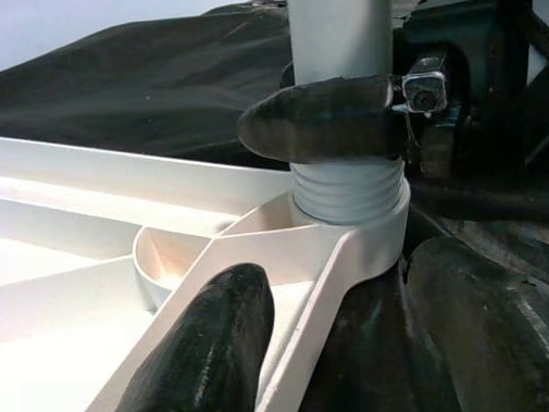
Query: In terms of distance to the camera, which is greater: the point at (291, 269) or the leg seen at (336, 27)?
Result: The point at (291, 269)
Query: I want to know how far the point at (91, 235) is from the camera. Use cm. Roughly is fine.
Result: 21 cm
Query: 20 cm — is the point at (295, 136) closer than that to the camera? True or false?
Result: True
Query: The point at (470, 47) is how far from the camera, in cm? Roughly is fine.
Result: 12 cm
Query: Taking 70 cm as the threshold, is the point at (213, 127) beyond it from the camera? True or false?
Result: False
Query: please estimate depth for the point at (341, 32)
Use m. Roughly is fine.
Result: 0.14 m
